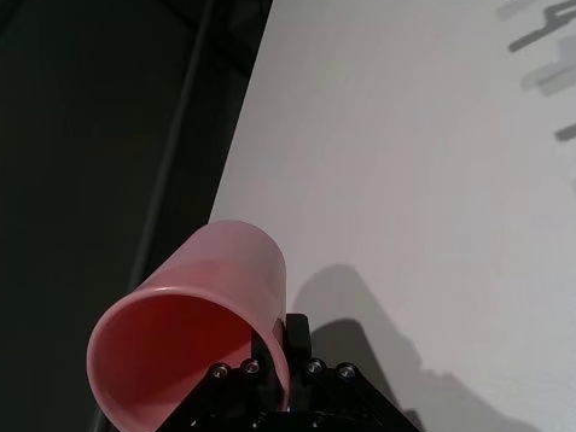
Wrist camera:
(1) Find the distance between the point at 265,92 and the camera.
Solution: The point at 265,92 sits about 49.4 centimetres away.
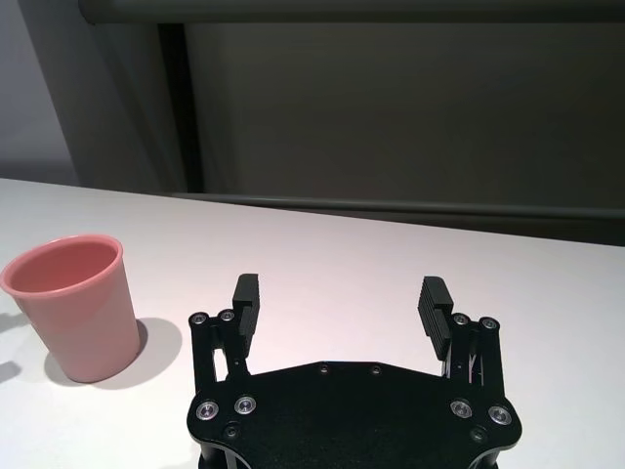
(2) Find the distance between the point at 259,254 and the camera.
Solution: The point at 259,254 sits about 40.5 centimetres away.
